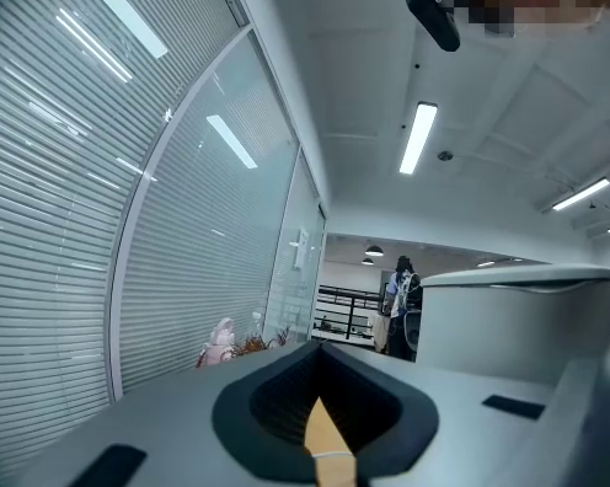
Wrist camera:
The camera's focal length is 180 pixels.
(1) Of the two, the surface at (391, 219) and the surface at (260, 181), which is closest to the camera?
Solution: The surface at (260, 181).
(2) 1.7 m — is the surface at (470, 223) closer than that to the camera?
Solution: No.
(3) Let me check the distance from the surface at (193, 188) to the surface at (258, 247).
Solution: 0.6 m.
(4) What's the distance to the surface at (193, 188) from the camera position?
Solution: 0.7 m.
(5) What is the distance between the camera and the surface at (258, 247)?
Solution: 1.2 m.
